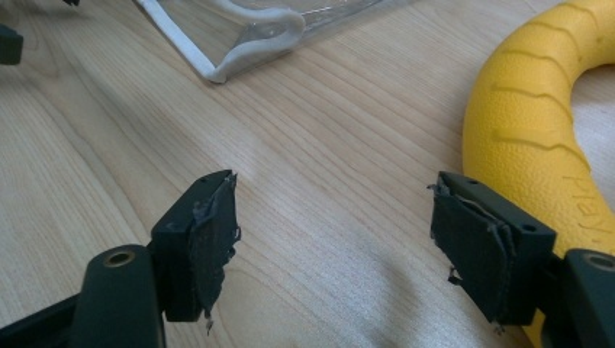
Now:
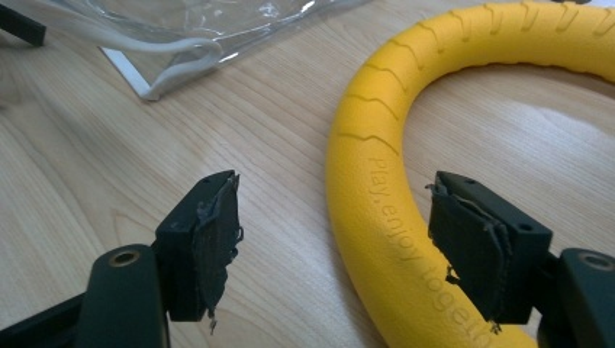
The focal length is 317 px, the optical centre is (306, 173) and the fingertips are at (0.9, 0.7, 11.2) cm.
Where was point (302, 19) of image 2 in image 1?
[385, 1]
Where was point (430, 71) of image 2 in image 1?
[584, 65]
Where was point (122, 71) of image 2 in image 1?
[179, 47]
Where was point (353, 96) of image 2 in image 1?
[506, 90]
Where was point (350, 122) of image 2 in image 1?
[515, 124]
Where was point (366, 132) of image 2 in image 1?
[548, 139]
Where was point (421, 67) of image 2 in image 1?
[580, 58]
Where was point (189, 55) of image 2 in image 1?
[257, 33]
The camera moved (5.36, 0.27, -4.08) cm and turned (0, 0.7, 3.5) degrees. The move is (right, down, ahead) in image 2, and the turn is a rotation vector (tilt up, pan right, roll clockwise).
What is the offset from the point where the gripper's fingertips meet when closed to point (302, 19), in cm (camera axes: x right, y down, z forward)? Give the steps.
Match in image 1: (385, 1)
Lens distortion: small
Corrected for the turn = (385, 1) rotated by (0, -0.7, -3.5) degrees = (370, -3)
Parallax in x = 370 - 302 = 68 px
Pixels from centre = 370 - 306 = 64 px
Depth = (focal length × move right - pixels from centre × move ahead) / parallax = (317 × 5.36 - 64 × (-4.08)) / 68 = (1699.12 - (-261.12)) / 68 = 1960.24 / 68 = 28.8 cm
Right of the camera = (x - centre x) × depth / focal length = (302 - 306) × 28.8 / 317 = -0.4 cm
Down from the camera = (y - centre y) × depth / focal length = (19 - 173) × 28.8 / 317 = -14.0 cm
Offset = (right, down, depth) - fingertips = (-0.4, -14.0, 28.8) - (0.9, 0.7, 11.2) = (-1.3, -14.7, 17.6) cm
Is that point where the fingertips would close? no
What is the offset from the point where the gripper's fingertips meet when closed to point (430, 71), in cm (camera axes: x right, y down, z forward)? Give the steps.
Match in image 1: (584, 65)
Lens distortion: small
Corrected for the turn = (584, 65) rotated by (0, -0.7, -3.5) degrees = (570, 50)
Parallax in x = 570 - 430 = 140 px
Pixels from centre = 570 - 306 = 264 px
Depth = (focal length × move right - pixels from centre × move ahead) / parallax = (317 × 5.36 - 264 × (-4.08)) / 140 = (1699.12 - (-1077.12)) / 140 = 2776.24 / 140 = 19.8 cm
Right of the camera = (x - centre x) × depth / focal length = (430 - 306) × 19.8 / 317 = 7.7 cm
Down from the camera = (y - centre y) × depth / focal length = (71 - 173) × 19.8 / 317 = -6.4 cm
Offset = (right, down, depth) - fingertips = (7.7, -6.4, 19.8) - (0.9, 0.7, 11.2) = (6.8, -7.1, 8.6) cm
Is that point where the fingertips would close? no
